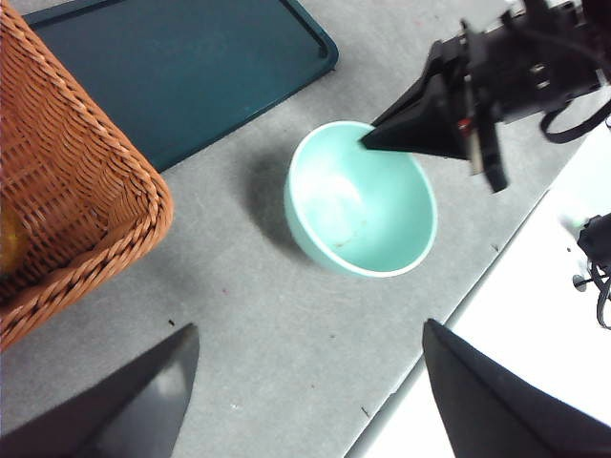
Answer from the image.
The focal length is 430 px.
Prompt: Estimate how far from the lens the surface at (266,66) is.
Response: The z-distance from the camera to the surface at (266,66) is 41.6cm.

Prompt: Which has the larger depth value, the surface at (479,325) or the surface at (74,173)?
Response: Given the surface at (479,325) and the surface at (74,173), the farther one from the lens is the surface at (479,325).

Prompt: Find the distance between the surface at (140,364) and the camera.
Response: The depth of the surface at (140,364) is 9.6cm.

Prompt: What's the 3D distance the surface at (386,289) to the bowl @ (361,199)?
Response: The bowl @ (361,199) lies at a distance from the surface at (386,289) of about 8.2cm.

Prompt: Estimate the distance from the camera to the bowl @ (361,199).
Response: The bowl @ (361,199) is at a depth of 38.0cm.

Prompt: Camera distance of the surface at (386,289)?
Response: From where the picture was taken, the surface at (386,289) is about 37.8cm away.

Prompt: What's the camera's distance to the surface at (411,243)?
Response: The estimated depth of the surface at (411,243) from the camera is 33.7cm.

Prompt: How far does the camera sit from the surface at (294,324)?
Response: The range from the camera to the surface at (294,324) is 33.6cm.

